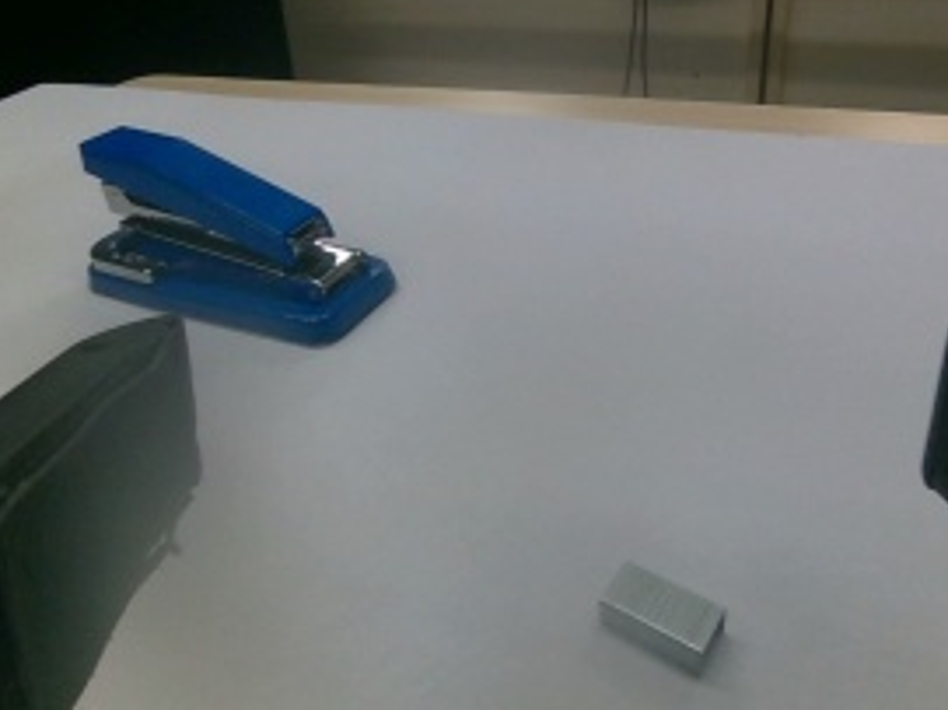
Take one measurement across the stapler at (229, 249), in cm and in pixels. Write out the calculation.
Real size ~ 5.7 cm
Opposite edges: (212, 319), (248, 173)
Apparent size = sqrt((248 - 212)**2 + (319 - 173)**2) = 150 px
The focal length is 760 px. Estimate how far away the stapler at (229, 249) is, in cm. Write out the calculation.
Depth = focal length * real size / apparent size = 760 * 5.7 / 150 = 28.9 cm
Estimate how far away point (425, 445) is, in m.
0.223
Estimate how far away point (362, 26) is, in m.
1.648
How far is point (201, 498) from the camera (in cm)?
21.3
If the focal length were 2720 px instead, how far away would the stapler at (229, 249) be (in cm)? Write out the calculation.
Depth = focal length * real size / apparent size = 2720 * 5.7 / 150 = 103.4 cm
